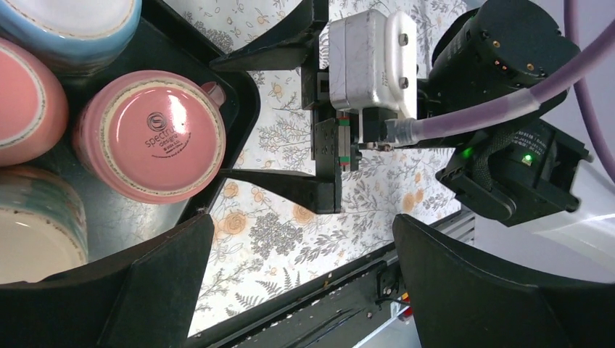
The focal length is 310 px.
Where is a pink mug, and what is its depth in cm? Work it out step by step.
Location: (150, 137)
Edges: (136, 200), (165, 72)
Span in pixels = sqrt((165 - 136)^2 + (200 - 72)^2) = 131 px
Actual span: about 8.2 cm
Depth = focal length * actual span / span in pixels = 310 * 8.2 / 131 = 19.4 cm
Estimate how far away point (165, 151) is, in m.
0.200
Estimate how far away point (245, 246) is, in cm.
37.8
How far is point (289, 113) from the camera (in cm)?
40.2
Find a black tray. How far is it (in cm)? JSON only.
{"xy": [170, 47], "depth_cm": 30.1}
